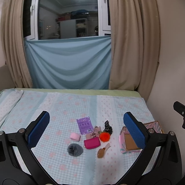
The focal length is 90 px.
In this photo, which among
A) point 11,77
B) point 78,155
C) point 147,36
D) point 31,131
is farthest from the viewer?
point 11,77

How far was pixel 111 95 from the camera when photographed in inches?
38.54

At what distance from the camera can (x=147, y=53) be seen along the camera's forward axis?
0.683 metres

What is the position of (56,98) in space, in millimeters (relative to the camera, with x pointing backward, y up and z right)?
(-913, -72, -402)

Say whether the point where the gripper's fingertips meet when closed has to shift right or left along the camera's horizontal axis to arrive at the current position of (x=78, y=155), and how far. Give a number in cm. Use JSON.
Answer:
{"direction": "left", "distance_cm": 6.5}

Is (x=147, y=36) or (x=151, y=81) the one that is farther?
(x=151, y=81)

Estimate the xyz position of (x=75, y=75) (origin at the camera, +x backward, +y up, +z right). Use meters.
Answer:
(-1.077, 0.211, -0.213)

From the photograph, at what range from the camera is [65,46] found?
2.878 feet

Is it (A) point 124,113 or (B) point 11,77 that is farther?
(B) point 11,77

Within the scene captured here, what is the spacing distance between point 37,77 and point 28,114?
23.13 inches

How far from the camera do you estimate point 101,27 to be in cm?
78.4

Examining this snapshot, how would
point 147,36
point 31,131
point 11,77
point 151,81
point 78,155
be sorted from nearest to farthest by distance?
point 31,131
point 78,155
point 147,36
point 151,81
point 11,77

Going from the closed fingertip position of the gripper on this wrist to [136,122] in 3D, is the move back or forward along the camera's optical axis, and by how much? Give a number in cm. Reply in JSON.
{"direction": "back", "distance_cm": 4.4}

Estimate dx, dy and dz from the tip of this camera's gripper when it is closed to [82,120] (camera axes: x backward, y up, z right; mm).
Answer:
(-554, -201, -68)

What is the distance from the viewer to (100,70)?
3.439 feet

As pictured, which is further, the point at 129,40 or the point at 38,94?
the point at 38,94

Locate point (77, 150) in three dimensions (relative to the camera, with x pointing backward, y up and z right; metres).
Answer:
(-0.440, -0.352, -0.082)

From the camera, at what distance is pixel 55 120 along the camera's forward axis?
0.661 meters

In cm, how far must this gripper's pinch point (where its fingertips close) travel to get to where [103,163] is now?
48.0

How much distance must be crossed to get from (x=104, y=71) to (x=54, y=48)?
26.78 inches

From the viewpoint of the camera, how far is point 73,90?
105.7 centimetres

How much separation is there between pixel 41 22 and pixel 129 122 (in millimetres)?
1388

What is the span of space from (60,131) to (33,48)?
105.3cm

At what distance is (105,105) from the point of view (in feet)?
2.789

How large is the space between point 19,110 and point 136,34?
138.8cm

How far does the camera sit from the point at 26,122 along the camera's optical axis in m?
0.580

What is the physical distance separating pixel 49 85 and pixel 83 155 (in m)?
1.015
